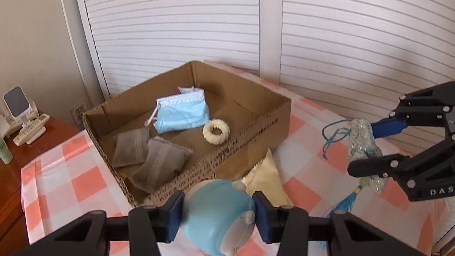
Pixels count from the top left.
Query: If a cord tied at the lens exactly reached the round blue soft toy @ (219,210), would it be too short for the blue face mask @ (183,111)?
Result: yes
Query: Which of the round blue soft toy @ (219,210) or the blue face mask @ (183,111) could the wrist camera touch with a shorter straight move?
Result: the round blue soft toy
